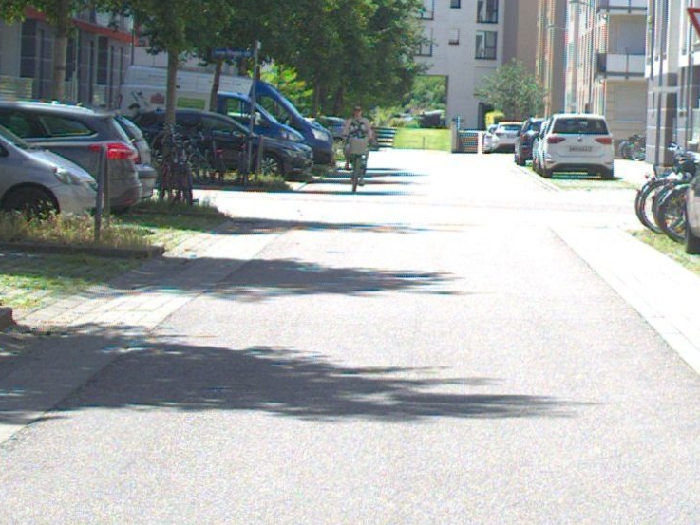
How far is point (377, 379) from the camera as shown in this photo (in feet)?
60.8

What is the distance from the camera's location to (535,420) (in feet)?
52.7

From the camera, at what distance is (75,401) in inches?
667

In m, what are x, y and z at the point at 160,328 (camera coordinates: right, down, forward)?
(-1.29, 0.44, 22.22)

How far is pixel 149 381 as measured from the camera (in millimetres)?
18169

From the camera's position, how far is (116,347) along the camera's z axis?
20452 millimetres

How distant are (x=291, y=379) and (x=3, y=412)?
8.27 feet

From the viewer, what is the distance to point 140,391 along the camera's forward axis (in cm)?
1755

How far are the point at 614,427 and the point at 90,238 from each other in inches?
718

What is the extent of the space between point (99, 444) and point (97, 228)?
64.0 ft

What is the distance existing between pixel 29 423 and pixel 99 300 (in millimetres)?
9848

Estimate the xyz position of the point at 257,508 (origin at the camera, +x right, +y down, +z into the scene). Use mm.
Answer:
(-345, 919, 12310)

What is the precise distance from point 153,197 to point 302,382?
2096 cm

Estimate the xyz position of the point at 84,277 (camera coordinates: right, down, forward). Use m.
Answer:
(-2.26, 0.13, 27.81)

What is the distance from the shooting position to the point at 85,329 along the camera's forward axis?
73.0 ft

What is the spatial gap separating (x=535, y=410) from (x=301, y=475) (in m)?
3.33

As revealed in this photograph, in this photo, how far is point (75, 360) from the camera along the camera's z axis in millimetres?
19615

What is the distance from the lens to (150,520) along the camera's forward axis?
11.9m
